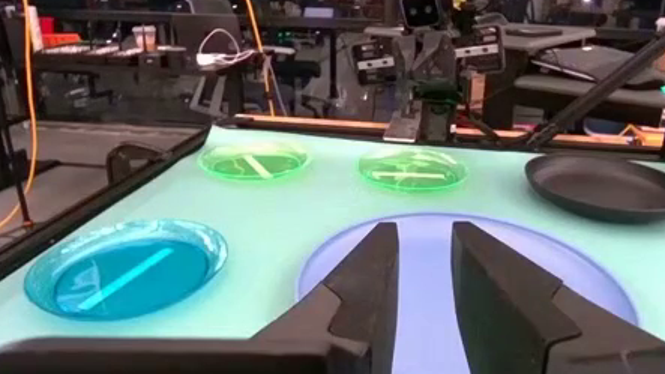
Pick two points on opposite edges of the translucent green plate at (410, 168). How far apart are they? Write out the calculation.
Real size ≈ 14.8 cm
Edge pixels: (359, 170), (466, 170)
Size in pixels = 466 − 359 = 107 px
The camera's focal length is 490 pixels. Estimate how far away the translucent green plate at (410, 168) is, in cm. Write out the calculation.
Depth = focal length × real size / size in pixels = 490 × 14.8 / 107 = 67.8 cm
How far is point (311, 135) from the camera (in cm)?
81.2
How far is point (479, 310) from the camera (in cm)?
8.3
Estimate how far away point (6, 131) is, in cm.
224.8
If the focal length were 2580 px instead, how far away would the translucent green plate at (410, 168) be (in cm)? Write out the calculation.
Depth = focal length × real size / size in pixels = 2580 × 14.8 / 107 = 356.9 cm
